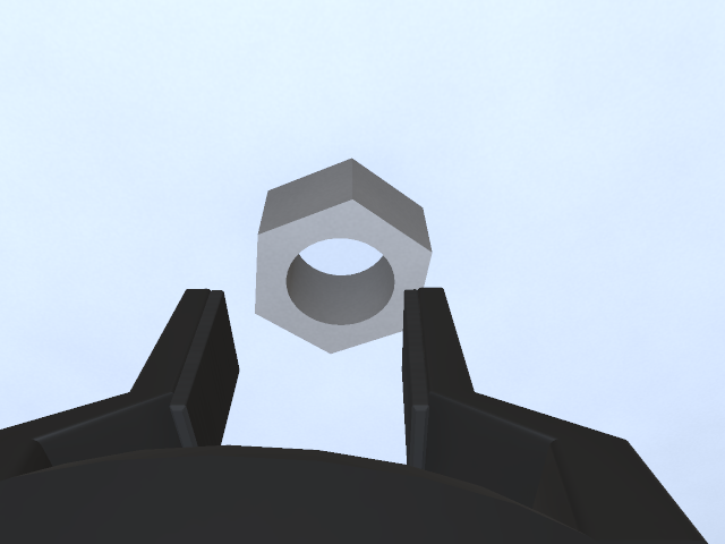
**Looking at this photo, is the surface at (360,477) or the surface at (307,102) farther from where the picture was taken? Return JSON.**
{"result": "surface at (307,102)"}

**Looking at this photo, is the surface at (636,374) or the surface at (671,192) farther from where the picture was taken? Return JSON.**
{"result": "surface at (636,374)"}

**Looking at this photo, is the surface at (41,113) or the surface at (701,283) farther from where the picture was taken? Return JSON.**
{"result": "surface at (701,283)"}

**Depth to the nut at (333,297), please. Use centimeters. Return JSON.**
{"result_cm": 12.6}

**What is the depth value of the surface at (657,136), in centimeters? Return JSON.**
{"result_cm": 11.4}

